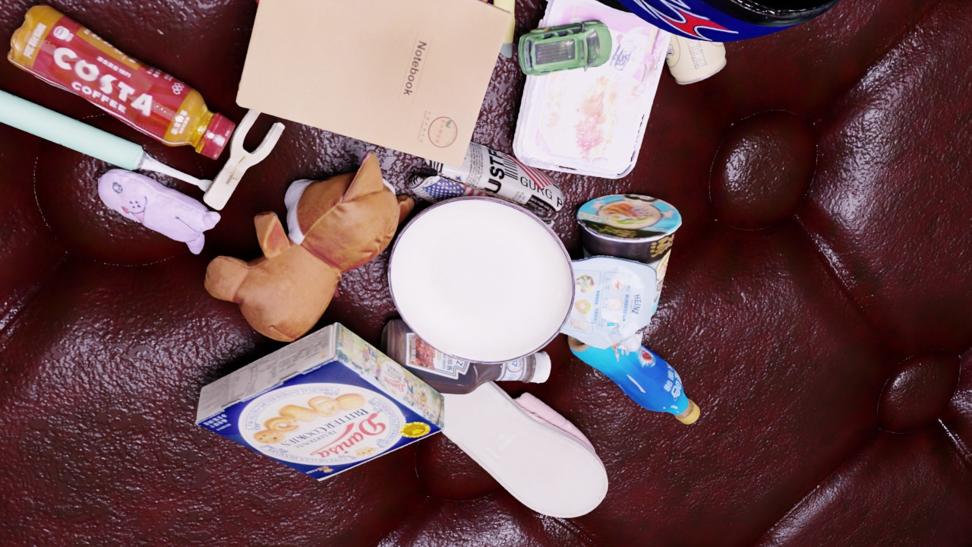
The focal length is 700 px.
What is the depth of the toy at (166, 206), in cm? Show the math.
Edge pixels: (97, 180), (204, 237)
True size ≈ 11.3 cm
Size in the image = √((204 - 97)² + (237 - 180)²) = 121 px
Distance = focal length · true size / size in the image = 700 · 11.3 / 121 = 65.4 cm
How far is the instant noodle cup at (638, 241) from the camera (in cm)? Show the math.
Edge pixels: (576, 215), (672, 244)
True size ≈ 11.3 cm
Size in the image = √((672 - 576)² + (244 - 215)²) = 100 px
Distance = focal length · true size / size in the image = 700 · 11.3 / 100 = 79.1 cm
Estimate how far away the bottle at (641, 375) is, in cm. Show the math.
Edge pixels: (574, 338), (684, 424)
True size ≈ 17.3 cm
Size in the image = √((684 - 574)² + (424 - 338)²) = 140 px
Distance = focal length · true size / size in the image = 700 · 17.3 / 140 = 86.5 cm
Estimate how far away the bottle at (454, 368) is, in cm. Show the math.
Edge pixels: (381, 339), (548, 378)
True size ≈ 19.4 cm
Size in the image = √((548 - 381)² + (378 - 339)²) = 171 px
Distance = focal length · true size / size in the image = 700 · 19.4 / 171 = 79.4 cm
